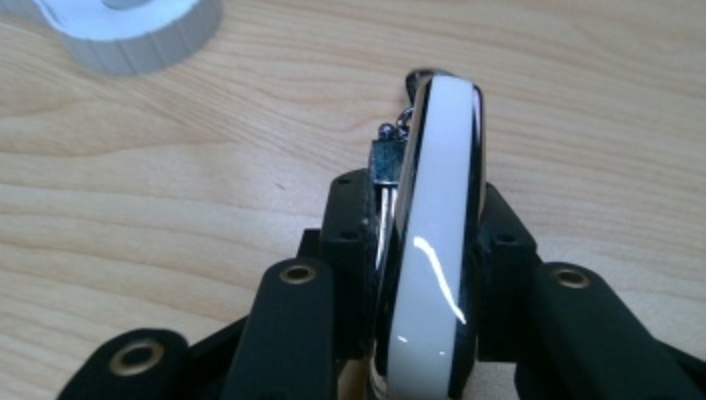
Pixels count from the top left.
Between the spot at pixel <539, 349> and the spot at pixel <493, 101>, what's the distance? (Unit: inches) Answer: ~4.0 inches
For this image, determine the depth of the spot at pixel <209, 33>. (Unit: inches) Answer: ~6.5 inches
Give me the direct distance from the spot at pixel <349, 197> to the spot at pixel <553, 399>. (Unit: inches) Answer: ~2.1 inches
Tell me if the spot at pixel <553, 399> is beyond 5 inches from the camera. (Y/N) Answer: N
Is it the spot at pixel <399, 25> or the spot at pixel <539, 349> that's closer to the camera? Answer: the spot at pixel <539, 349>
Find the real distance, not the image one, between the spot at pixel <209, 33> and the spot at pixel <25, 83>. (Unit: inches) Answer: ~2.6 inches
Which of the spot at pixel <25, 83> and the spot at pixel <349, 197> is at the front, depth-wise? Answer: the spot at pixel <349, 197>
